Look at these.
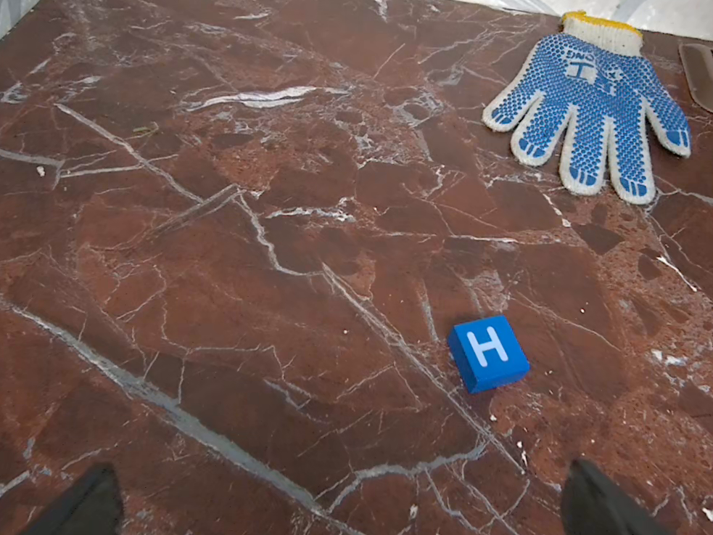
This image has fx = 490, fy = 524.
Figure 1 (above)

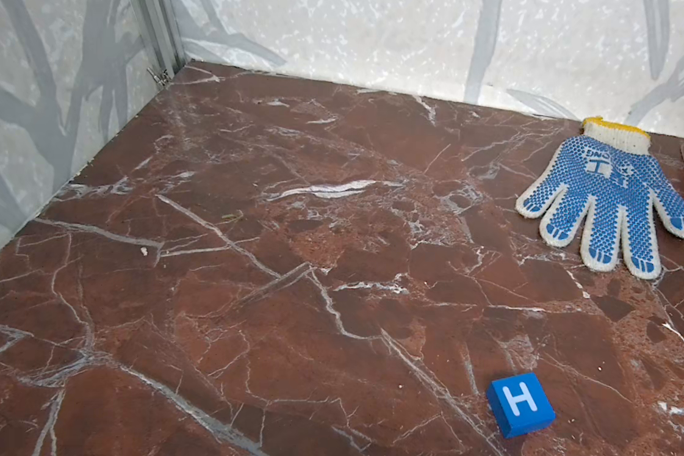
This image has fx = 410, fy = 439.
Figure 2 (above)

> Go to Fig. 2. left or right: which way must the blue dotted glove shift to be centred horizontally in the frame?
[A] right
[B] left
B
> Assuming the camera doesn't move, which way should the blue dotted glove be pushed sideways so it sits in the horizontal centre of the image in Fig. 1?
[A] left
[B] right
A
